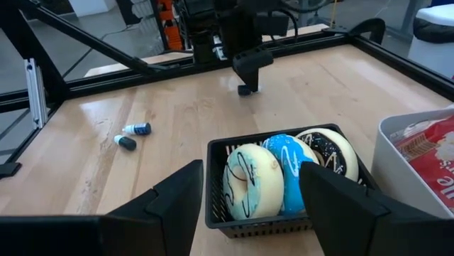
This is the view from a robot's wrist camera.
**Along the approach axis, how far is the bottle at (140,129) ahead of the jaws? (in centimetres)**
25.9cm.

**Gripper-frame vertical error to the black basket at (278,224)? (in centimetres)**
It's 9.2cm down.

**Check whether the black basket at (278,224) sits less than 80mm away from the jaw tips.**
No.

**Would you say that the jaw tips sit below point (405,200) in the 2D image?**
No.

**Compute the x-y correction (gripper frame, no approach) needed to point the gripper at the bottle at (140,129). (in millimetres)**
Shift 156mm left and 76mm down.

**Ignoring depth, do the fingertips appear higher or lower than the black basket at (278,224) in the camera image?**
In the camera image, the fingertips appear higher than the black basket at (278,224).

